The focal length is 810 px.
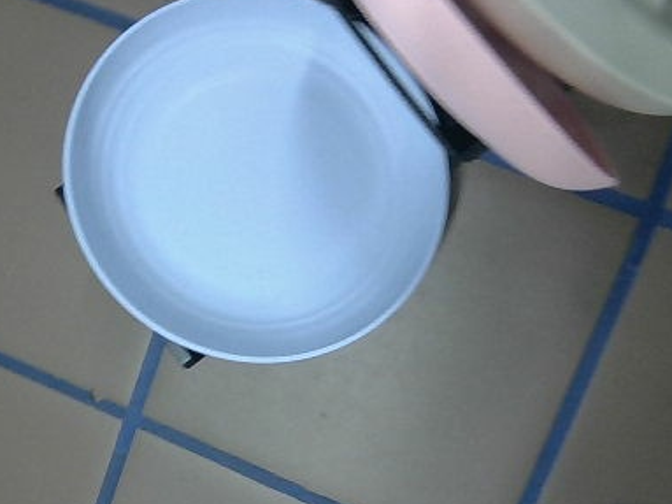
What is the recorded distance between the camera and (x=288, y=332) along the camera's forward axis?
0.44 m

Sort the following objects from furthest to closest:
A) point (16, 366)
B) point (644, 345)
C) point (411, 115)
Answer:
point (16, 366) > point (644, 345) > point (411, 115)

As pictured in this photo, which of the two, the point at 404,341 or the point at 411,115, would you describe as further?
the point at 404,341

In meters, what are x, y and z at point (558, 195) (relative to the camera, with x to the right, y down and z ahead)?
(0.125, -0.032, 0.466)

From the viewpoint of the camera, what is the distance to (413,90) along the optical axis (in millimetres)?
429

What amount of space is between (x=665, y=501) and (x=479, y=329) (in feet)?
0.47

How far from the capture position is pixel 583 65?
29.8 cm

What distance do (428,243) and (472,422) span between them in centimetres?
12.5

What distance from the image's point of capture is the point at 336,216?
459 mm

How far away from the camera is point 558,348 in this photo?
47.7 cm

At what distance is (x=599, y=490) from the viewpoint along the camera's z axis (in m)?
0.49

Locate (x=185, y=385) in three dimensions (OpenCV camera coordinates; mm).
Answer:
(-95, 84, 512)

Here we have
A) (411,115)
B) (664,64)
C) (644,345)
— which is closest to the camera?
(664,64)

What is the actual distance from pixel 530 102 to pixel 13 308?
37.7 cm

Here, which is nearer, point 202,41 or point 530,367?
point 202,41

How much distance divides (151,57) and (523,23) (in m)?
0.22

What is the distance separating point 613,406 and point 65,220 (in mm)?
348

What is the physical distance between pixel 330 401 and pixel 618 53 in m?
0.26

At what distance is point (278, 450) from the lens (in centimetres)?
50.9

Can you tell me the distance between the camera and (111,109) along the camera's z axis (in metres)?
0.42

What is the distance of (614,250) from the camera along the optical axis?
466 mm

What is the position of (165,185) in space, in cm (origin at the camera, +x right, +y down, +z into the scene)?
(-9.5, -3.7, 44.8)
